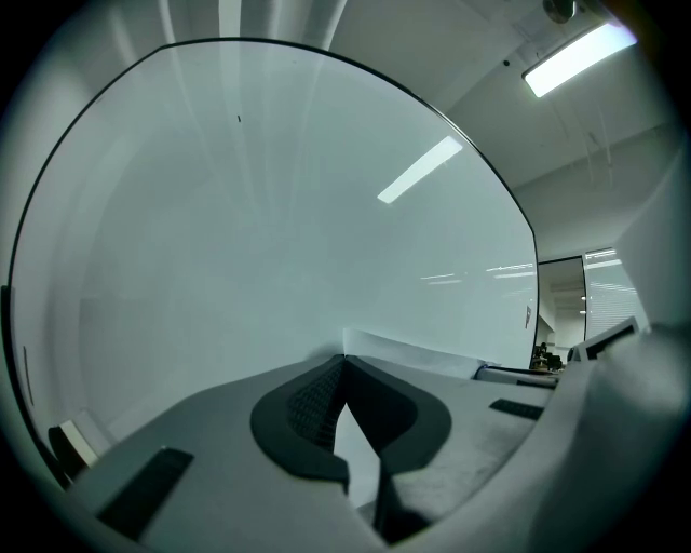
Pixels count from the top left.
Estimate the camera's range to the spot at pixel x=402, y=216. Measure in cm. 14.5 centimetres
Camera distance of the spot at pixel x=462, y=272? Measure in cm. 16.5 centimetres
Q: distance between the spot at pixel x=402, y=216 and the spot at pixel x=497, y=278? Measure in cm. 20.0 centimetres
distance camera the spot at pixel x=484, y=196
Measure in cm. 21.5 centimetres
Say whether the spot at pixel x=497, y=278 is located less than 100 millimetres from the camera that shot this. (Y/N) N
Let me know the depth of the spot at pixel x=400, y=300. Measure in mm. 136 millimetres
